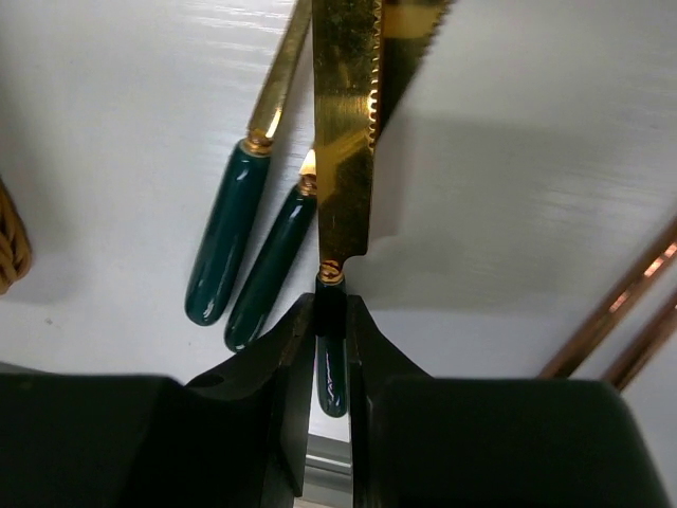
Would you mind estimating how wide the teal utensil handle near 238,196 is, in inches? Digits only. 0.6
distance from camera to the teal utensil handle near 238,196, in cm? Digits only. 12.3
